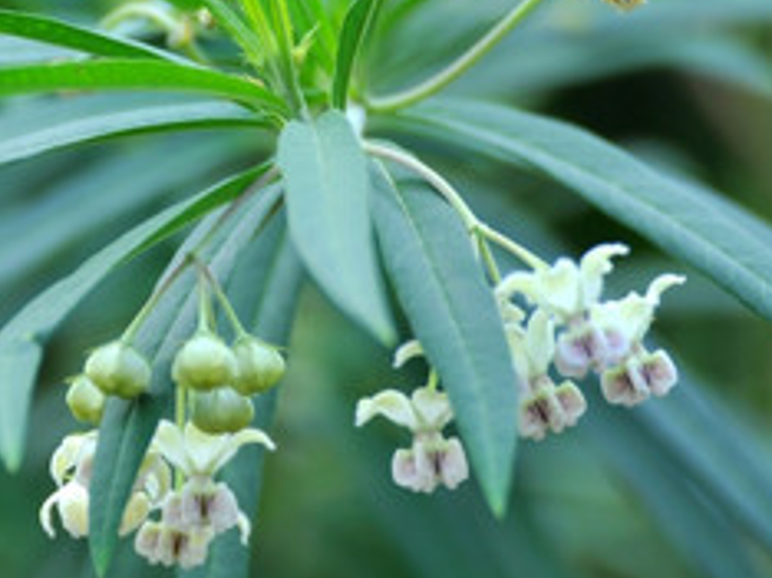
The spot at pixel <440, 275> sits 0.336m from the camera.
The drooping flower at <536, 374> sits 0.344m from the camera.
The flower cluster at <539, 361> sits 0.343m from the camera.
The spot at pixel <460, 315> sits 0.330m from the camera.
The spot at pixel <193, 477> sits 0.344m from the camera.
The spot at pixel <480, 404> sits 0.318m from the camera.
